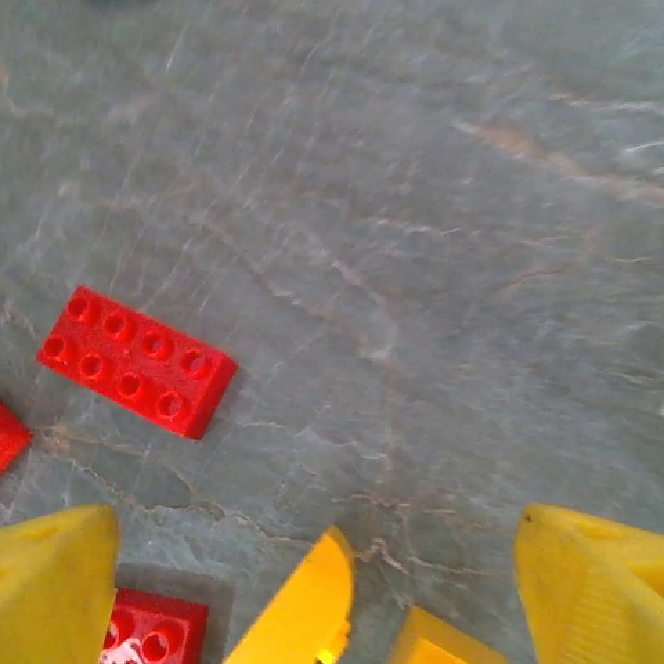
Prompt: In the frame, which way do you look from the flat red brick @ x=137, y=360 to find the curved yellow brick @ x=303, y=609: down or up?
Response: down

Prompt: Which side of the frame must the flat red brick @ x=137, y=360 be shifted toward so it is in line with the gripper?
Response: right

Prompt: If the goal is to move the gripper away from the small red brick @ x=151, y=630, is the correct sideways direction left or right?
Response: right

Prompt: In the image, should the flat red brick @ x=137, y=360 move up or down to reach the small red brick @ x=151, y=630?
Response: down

